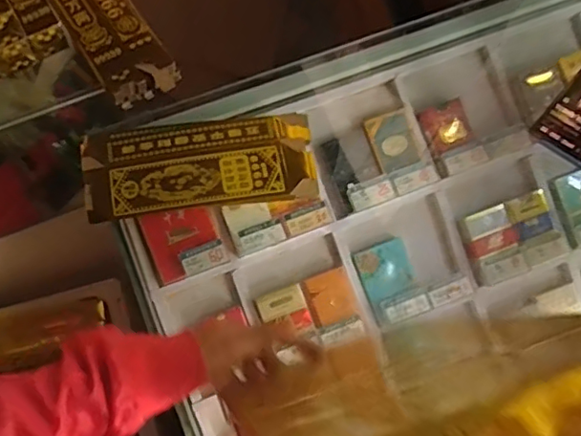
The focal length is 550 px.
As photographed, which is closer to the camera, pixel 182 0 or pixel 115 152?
pixel 115 152

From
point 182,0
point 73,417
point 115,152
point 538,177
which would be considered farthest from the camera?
point 182,0

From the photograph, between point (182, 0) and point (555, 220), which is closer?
point (555, 220)

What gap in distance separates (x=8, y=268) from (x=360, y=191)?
610mm

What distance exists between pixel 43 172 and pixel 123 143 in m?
0.389

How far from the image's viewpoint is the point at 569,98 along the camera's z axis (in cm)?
63.5

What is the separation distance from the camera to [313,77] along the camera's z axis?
703 millimetres

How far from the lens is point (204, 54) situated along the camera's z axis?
187.6cm

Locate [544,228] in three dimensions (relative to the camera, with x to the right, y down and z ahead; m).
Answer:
(0.303, 0.015, 0.725)

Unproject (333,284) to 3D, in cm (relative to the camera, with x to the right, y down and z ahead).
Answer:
(4.9, 8.1, 67.1)

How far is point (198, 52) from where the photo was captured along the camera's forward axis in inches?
74.20

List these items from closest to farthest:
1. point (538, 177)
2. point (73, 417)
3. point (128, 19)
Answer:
point (73, 417) → point (128, 19) → point (538, 177)

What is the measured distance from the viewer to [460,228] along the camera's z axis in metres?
0.712

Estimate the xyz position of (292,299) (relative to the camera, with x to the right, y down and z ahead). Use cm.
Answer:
(0.1, 9.7, 65.5)

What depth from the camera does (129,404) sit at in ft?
1.307

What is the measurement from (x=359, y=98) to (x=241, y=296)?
283 mm

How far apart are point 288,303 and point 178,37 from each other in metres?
1.493

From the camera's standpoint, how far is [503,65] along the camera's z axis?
0.752m

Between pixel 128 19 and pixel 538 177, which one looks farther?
pixel 538 177

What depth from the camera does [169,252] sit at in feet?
2.092

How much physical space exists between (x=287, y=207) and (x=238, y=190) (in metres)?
0.080

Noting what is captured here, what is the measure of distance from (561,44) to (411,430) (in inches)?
27.48

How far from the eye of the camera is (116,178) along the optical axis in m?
0.587
